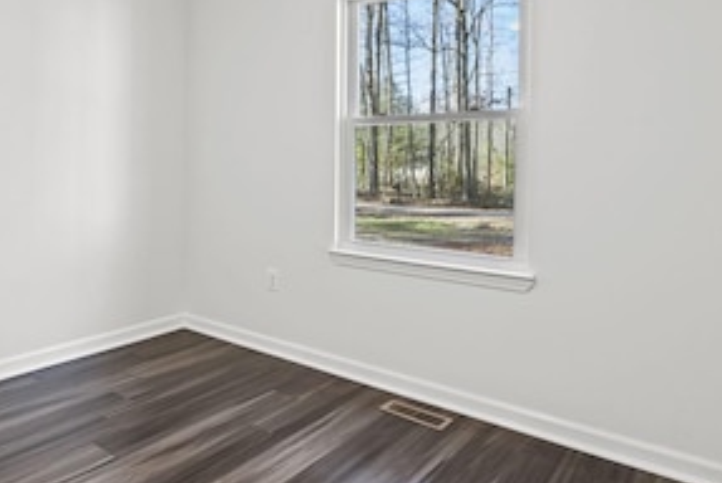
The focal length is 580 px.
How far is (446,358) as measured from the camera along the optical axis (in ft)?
10.2

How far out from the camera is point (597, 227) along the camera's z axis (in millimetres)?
2749

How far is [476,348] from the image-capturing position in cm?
304

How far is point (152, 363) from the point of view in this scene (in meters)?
3.20

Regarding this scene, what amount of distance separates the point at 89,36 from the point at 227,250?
5.34 feet

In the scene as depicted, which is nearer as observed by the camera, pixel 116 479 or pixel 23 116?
pixel 116 479

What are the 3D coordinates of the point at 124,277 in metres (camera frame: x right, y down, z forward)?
(-1.52, 0.25, 3.48)

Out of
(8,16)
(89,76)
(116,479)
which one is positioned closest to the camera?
(116,479)

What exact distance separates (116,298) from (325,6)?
218cm

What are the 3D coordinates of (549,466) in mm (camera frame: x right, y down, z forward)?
(638, 834, 2659)

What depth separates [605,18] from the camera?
2.62 m

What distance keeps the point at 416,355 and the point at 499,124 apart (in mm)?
1204

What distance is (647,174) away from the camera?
264 centimetres

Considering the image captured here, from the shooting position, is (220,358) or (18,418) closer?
(18,418)

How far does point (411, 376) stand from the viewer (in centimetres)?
321

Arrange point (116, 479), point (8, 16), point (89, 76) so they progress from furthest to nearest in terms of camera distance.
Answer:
point (89, 76) → point (8, 16) → point (116, 479)

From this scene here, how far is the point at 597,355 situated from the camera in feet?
9.20

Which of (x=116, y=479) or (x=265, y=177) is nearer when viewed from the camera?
(x=116, y=479)

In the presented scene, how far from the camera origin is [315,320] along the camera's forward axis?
348cm

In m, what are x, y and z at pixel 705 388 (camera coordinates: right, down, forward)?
(1.15, 0.50, 2.65)

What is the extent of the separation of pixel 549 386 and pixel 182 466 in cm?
160

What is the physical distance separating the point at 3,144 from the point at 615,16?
287 cm

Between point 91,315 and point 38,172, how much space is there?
95cm
